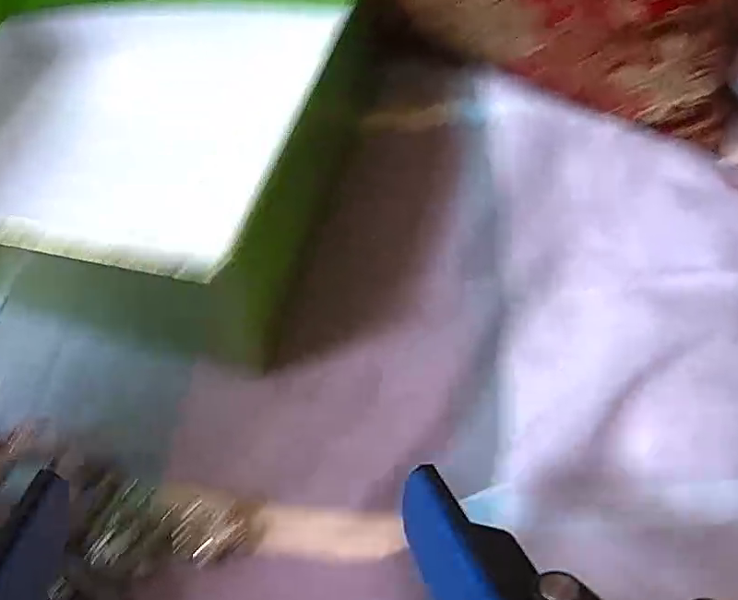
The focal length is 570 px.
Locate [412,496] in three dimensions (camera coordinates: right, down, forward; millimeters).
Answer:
(10, 40, 111)

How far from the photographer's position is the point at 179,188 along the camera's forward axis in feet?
0.882

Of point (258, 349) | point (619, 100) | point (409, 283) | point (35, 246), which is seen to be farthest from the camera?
point (619, 100)

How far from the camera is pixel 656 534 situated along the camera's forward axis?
0.174 meters

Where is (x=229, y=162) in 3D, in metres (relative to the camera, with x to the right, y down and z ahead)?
(-0.070, -0.071, 0.277)

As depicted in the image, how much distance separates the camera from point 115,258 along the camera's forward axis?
0.540 feet

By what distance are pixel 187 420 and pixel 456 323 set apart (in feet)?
0.370

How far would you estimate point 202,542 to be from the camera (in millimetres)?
183

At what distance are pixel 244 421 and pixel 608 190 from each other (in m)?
0.205

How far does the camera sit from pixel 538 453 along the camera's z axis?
0.624 ft

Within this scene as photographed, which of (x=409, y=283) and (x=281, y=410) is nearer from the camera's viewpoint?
(x=281, y=410)

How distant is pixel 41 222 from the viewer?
0.261 metres

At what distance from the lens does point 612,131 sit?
0.283 meters

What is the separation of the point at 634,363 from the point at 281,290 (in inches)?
5.59

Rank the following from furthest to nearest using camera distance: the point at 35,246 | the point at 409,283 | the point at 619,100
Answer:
the point at 619,100 → the point at 409,283 → the point at 35,246

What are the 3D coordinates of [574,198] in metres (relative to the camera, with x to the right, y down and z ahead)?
(0.101, -0.049, 0.260)

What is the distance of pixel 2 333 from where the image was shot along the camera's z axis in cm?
22.9

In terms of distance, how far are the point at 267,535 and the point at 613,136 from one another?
0.261 metres

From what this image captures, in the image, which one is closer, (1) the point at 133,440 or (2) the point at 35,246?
(2) the point at 35,246

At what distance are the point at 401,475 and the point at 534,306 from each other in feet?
0.291

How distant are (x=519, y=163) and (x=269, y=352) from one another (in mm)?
150

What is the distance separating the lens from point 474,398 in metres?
0.208

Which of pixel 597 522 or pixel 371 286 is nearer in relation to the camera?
pixel 597 522
